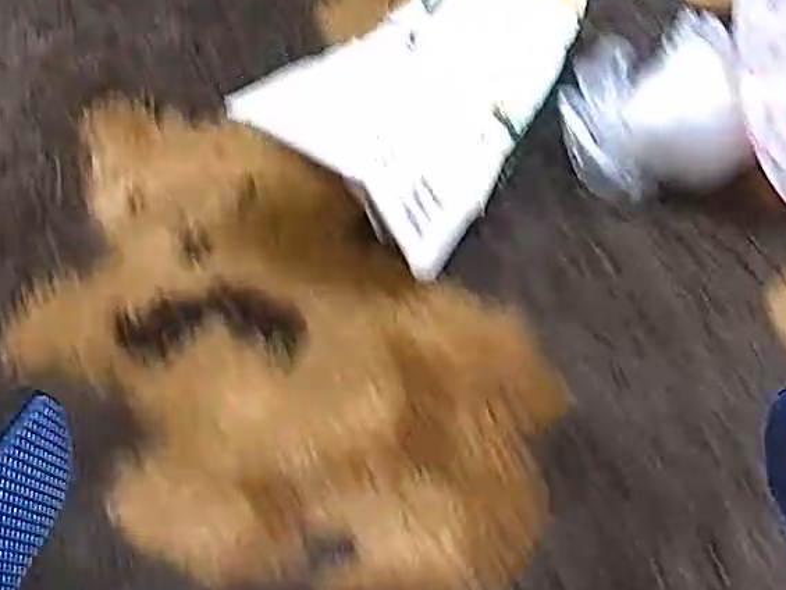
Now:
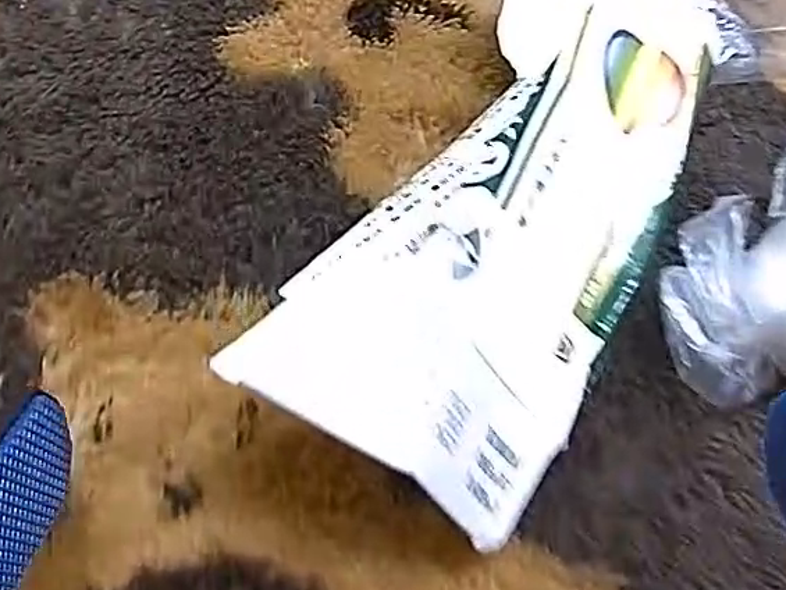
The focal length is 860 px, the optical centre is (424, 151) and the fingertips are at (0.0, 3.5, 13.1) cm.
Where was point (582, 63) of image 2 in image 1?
out of view
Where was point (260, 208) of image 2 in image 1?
[264, 56]
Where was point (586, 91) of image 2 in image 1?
out of view
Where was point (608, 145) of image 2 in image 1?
[521, 2]
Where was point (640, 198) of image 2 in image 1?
[546, 43]
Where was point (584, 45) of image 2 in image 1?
out of view
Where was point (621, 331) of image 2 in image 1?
[530, 137]
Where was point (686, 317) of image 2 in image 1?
[581, 130]
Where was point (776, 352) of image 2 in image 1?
[656, 164]
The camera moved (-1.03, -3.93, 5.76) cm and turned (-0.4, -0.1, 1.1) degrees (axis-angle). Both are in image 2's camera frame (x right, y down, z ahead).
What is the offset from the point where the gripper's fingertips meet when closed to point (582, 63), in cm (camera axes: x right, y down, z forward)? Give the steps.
Same point in image 1: out of view, so can't triangulate
Depth ≈ 15.7 cm
Right of the camera = (x − centre x) × depth ÷ focal length = (582 − 424) × 15.7 ÷ 860 = 2.9 cm
Down from the camera = (y − centre y) × depth ÷ focal length = (63 − 151) × 15.7 ÷ 860 = -1.6 cm
From the fingertips = (right, down, depth) − fingertips = (2.9, -1.6, 15.7) − (0.0, 3.5, 13.1) = (2.9, -5.1, 2.6) cm
Between the fingers? no
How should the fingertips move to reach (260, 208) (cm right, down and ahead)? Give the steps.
Same point in image 1: (264, 56)
Lens distortion: small
Corrected for the turn = (264, 56) rotated by (0.4, 0.1, -1.1) degrees = (264, 53)
Shift in y = 53 − 208 = -155 px
Pixels from centre = 53 − 151 = -98 px
Depth = (focal length × move down − pixels from centre × move ahead) ÷ shift = (860 × (-3.93) − (-98) × 5.76) ÷ (-155) = (-3379.8 − (-564.48)) ÷ (-155) = -2815.32 ÷ (-155) = 18.2 cm
Right of the camera = (x − centre x) × depth ÷ focal length = (260 − 424) × 18.2 ÷ 860 = -3.5 cm
Down from the camera = (y − centre y) × depth ÷ focal length = (208 − 151) × 18.2 ÷ 860 = 1.2 cm
From the fingertips = (right, down, depth) − fingertips = (-3.5, 1.2, 18.2) − (0.0, 3.5, 13.1) = (-3.5, -2.3, 5.1) cm
Between the fingers? no
